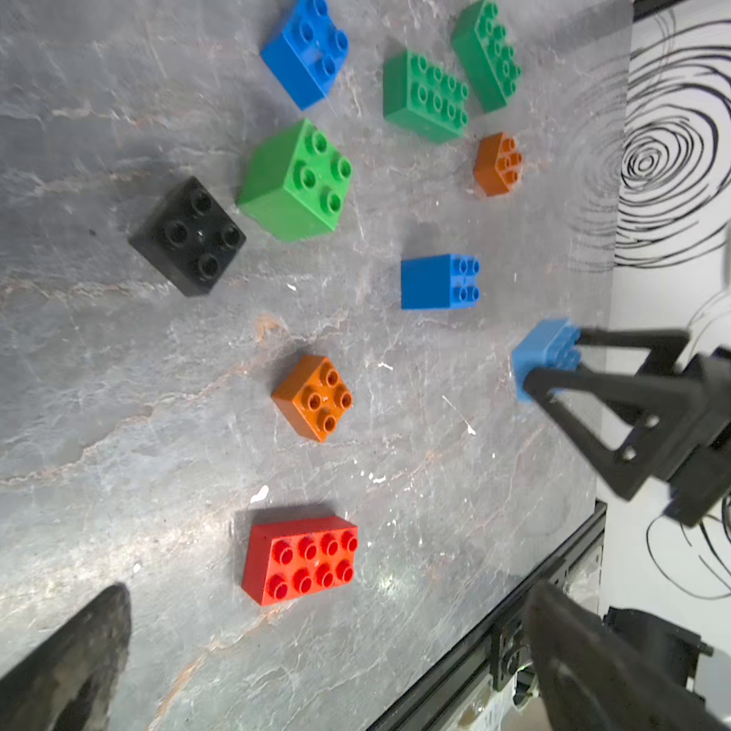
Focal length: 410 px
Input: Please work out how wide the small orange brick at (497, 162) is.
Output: About 0.04 meters across.
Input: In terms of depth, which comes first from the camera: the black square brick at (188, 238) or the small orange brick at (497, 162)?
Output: Closer: the black square brick
